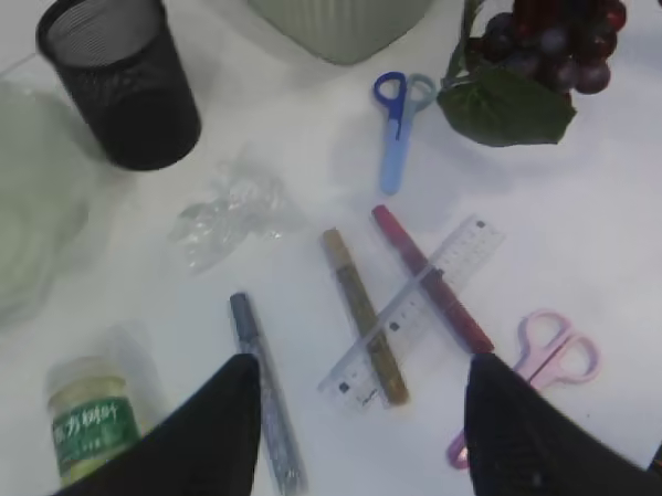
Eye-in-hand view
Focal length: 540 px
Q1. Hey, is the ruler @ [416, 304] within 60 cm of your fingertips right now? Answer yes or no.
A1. Yes.

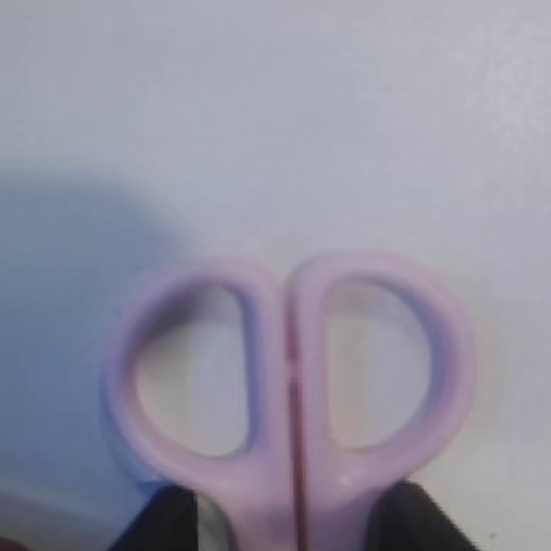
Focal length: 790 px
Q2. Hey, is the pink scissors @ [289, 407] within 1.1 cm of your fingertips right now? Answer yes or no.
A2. No.

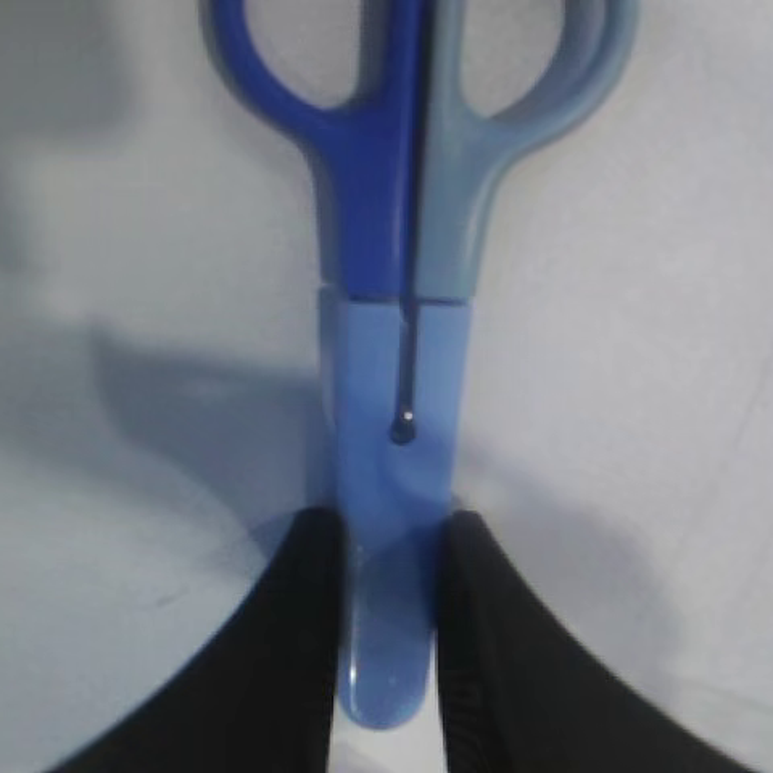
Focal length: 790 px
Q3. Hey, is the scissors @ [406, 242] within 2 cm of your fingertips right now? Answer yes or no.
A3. No.

